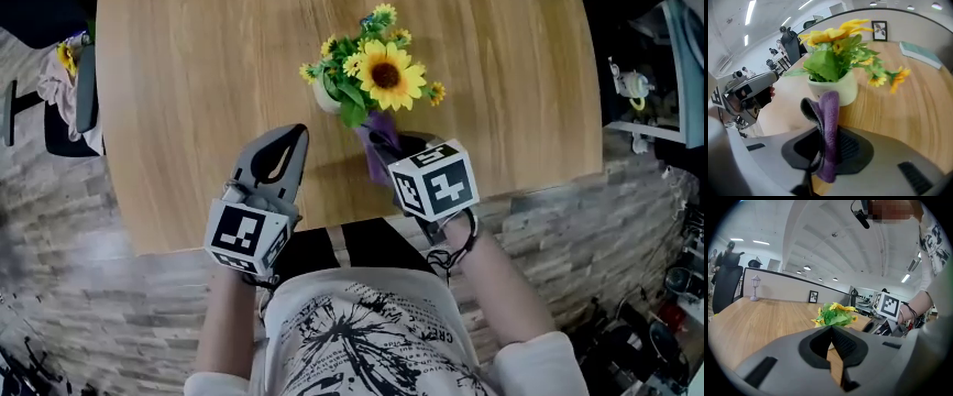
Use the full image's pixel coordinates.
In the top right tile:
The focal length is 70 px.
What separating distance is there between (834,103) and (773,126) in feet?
0.887

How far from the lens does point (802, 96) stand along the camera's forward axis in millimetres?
237

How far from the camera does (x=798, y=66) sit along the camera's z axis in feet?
1.441

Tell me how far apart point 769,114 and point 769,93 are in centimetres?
18.7

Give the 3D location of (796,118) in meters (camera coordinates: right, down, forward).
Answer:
(-0.105, 0.065, 0.194)

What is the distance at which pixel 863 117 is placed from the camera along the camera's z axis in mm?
141

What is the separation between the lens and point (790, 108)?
0.225 metres

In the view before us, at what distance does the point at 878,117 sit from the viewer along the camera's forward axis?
129 millimetres

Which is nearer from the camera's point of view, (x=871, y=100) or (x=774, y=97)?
(x=871, y=100)

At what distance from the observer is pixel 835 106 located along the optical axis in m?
0.098

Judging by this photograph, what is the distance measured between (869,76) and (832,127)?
198mm

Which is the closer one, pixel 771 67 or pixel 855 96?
pixel 855 96

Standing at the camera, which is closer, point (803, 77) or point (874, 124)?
point (874, 124)

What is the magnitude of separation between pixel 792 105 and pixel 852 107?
20.7cm

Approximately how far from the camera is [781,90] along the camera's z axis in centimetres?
32.0

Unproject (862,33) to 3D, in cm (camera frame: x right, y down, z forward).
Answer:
(24.9, -47.9, 34.8)

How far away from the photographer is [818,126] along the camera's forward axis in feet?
0.299
